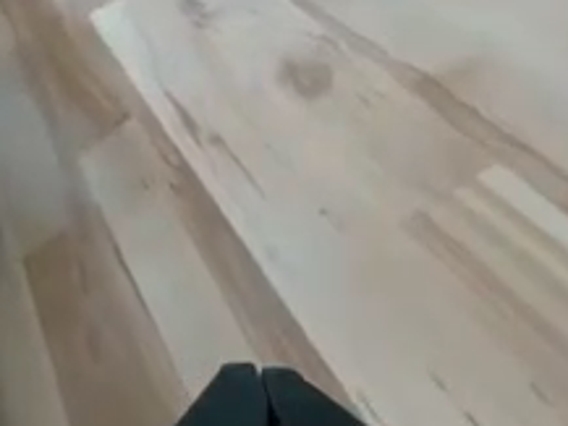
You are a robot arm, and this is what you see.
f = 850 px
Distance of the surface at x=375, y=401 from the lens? 25.2 centimeters
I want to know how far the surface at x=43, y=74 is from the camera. 50.4 centimeters
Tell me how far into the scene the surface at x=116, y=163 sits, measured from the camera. 40.1 centimeters
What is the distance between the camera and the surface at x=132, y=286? 33.2 centimeters
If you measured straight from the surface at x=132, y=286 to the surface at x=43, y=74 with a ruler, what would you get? 22.3 centimeters
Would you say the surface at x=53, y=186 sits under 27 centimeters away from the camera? no
